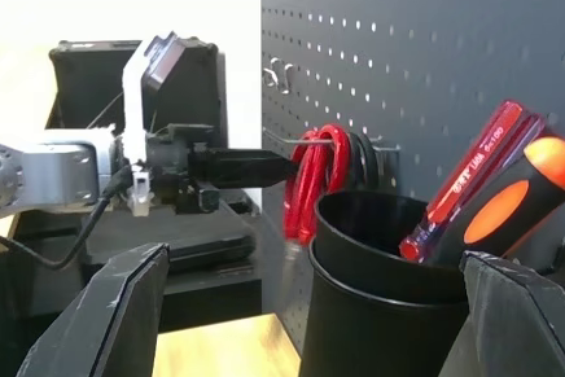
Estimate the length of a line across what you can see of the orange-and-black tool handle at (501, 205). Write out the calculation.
True span ~ 2.2 cm
Opposite edges: (485, 187), (528, 233)
Span in the image = sqrt((528 - 485)**2 + (233 - 187)**2) = 63 px
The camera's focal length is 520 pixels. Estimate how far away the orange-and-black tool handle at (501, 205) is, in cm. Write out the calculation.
Distance from the camera = focal length * true span / span in the image = 520 * 2.2 / 63 = 18.2 cm
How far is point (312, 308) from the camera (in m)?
0.234
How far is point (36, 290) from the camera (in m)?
0.907
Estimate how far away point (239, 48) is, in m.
1.347
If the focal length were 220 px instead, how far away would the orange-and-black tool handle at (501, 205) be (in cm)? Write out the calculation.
Distance from the camera = focal length * true span / span in the image = 220 * 2.2 / 63 = 7.7 cm
